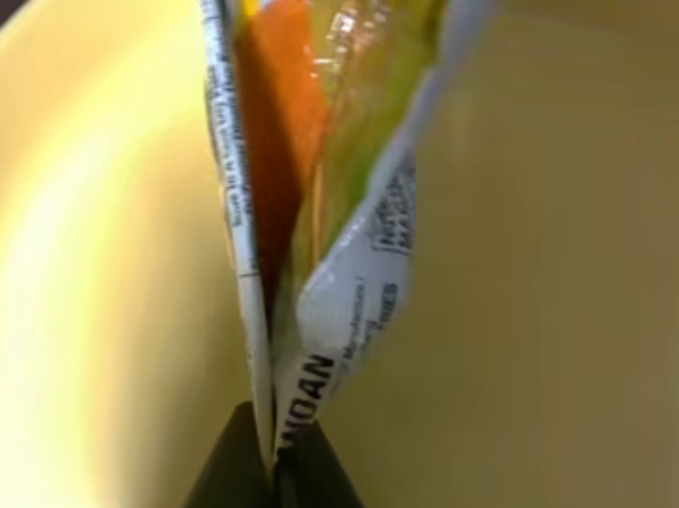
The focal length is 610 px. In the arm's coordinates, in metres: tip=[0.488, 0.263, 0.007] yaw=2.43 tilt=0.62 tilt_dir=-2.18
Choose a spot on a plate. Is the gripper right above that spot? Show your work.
Plate: pixel (597, 412)
Spot straight below the gripper: (260, 449)
Gap right in the picture ≈ 0.054 m
Gap up in the picture ≈ 0.007 m
Picture right, in the arm's axes = (cos(yaw), sin(yaw)) = (cos(2.43), sin(2.43)) = (-0.757, 0.653)
Picture up, in the arm's axes = (-sin(yaw), cos(yaw)) = (-0.653, -0.757)
Move = gap right × picture right + gap up × picture up = 0.054 × (-0.757, 0.653) + 0.007 × (-0.653, -0.757) = (-0.045, 0.030) m
New position = tip + move = (0.488, 0.263) + (-0.045, 0.030) = (0.443, 0.293) m
Distance to move = √((-0.045)² + 0.030²) = 0.054 m
Lined up (within 0.02 m)? 0.054 ≥ 0.02, so no
